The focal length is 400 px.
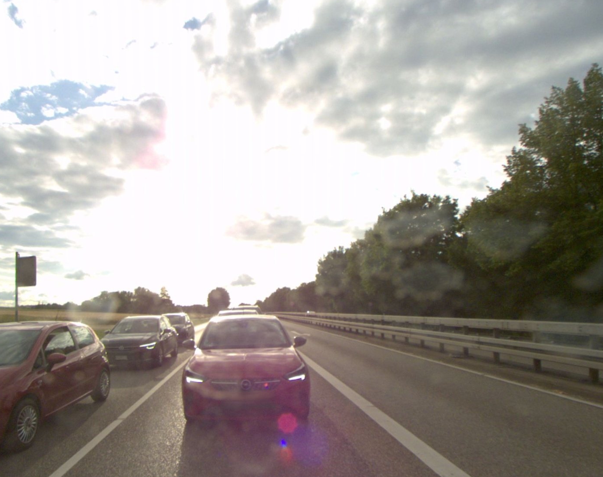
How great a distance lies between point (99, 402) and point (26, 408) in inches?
89.2

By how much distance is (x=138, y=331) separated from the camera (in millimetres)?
12235

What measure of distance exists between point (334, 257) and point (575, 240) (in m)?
54.2

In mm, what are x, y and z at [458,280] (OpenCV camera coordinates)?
(12481, 3711, 34456)

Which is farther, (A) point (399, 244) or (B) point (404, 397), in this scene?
(A) point (399, 244)

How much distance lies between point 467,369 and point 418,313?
34045mm

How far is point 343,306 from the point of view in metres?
69.2

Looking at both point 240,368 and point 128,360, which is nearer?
point 240,368

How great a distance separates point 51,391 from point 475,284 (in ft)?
105

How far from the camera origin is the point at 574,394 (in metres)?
7.04

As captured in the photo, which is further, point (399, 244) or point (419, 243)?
point (399, 244)

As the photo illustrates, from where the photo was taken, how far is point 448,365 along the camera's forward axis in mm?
10519

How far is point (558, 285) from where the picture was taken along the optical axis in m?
25.7

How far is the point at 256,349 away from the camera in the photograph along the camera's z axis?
6.55 metres

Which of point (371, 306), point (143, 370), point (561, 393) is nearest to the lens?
point (561, 393)

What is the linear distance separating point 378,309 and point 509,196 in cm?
3432

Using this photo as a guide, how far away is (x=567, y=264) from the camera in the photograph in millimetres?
21216

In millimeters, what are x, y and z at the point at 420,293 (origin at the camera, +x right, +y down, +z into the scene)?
(11227, 5556, 40219)

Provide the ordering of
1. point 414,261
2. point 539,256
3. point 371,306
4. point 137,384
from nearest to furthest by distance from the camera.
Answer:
point 137,384
point 539,256
point 414,261
point 371,306

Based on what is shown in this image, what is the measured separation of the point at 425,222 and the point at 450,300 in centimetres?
814

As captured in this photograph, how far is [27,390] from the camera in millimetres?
3988

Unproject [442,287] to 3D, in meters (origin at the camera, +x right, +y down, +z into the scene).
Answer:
(12.78, 4.82, 39.20)

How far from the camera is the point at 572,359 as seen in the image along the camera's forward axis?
24.1 feet
